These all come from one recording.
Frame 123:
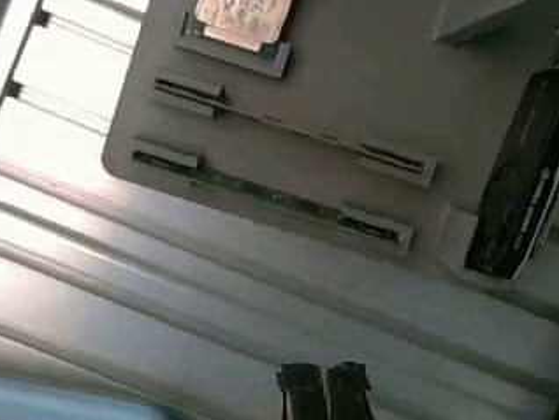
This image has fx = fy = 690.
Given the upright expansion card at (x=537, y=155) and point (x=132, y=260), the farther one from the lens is point (x=132, y=260).
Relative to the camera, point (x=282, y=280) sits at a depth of 37 cm.
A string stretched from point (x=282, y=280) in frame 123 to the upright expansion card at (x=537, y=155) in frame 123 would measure 15 cm.
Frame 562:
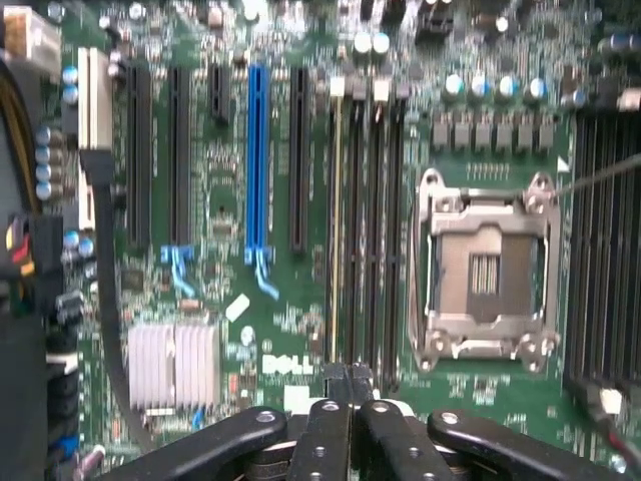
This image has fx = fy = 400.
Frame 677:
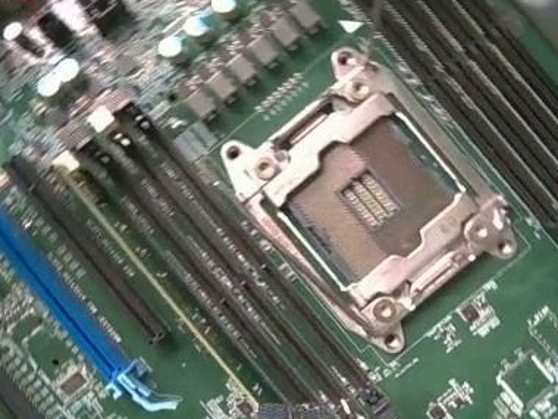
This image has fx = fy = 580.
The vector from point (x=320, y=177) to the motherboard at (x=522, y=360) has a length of 11 cm.
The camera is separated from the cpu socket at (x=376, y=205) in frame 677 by 22 cm.
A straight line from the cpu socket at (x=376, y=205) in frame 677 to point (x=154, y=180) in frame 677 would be 9 cm long.
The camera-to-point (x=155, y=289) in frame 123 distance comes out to 37 cm.
